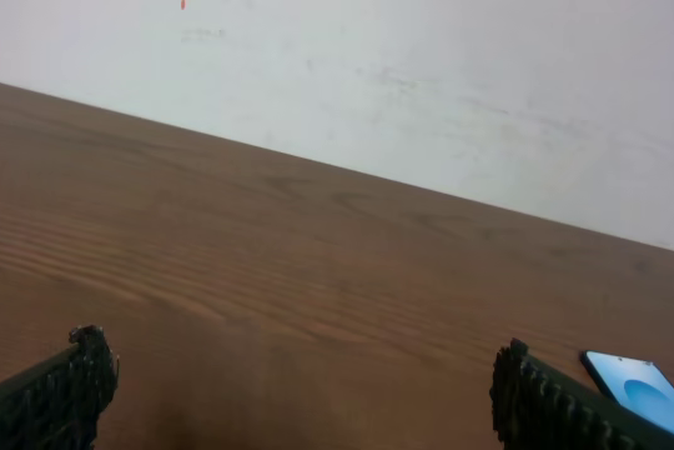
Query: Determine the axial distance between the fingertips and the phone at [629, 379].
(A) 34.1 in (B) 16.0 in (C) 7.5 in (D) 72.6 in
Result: (C) 7.5 in
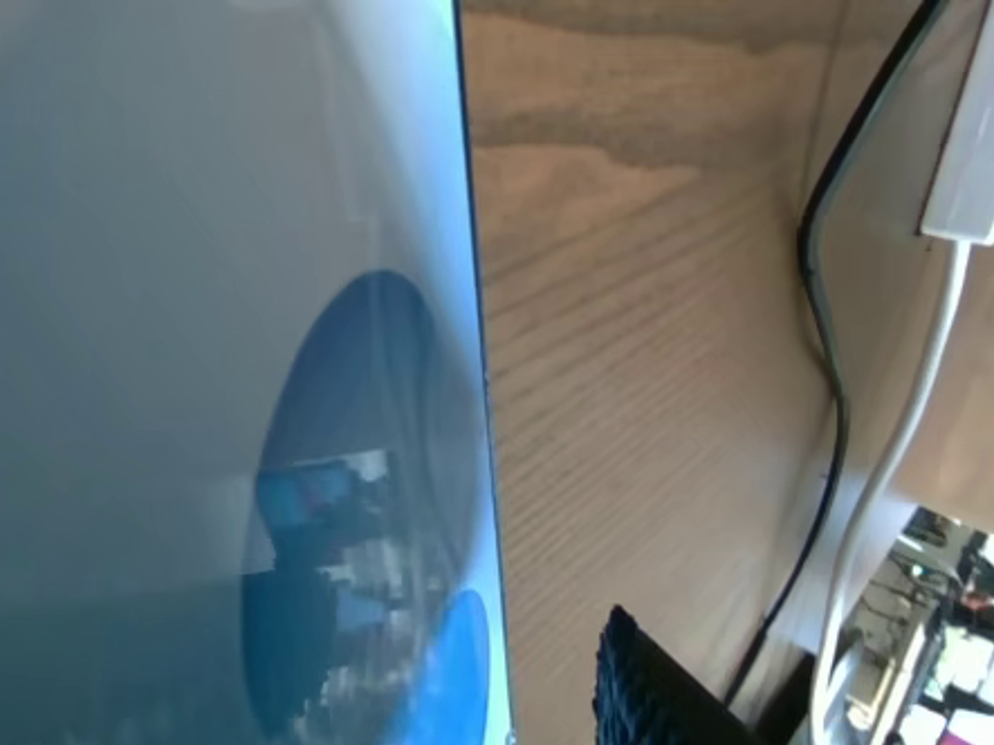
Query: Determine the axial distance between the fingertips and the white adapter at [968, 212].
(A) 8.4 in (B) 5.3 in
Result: (A) 8.4 in
